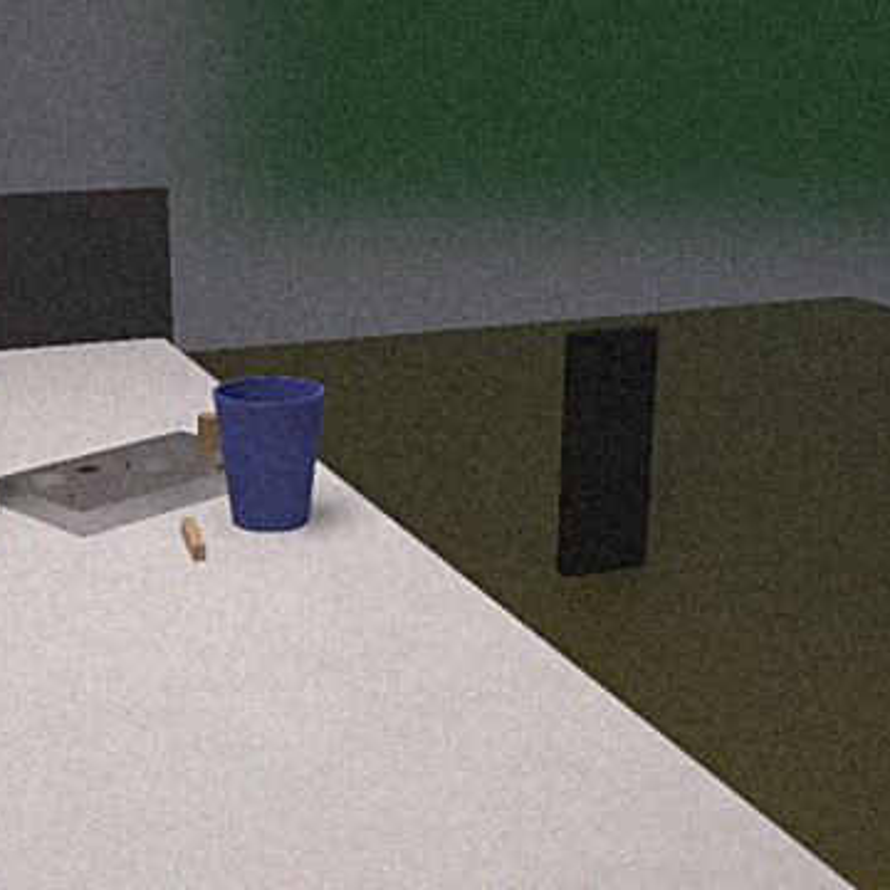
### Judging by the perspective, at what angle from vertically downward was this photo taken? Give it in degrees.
roughly 74°

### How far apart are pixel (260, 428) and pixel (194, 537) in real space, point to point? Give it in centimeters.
roughly 8.8cm

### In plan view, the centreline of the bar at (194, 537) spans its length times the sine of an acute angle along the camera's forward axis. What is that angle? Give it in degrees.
roughly 73°

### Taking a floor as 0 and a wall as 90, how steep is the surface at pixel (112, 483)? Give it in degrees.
roughly 0°

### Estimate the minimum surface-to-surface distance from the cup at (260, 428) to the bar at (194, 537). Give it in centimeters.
roughly 3.0cm

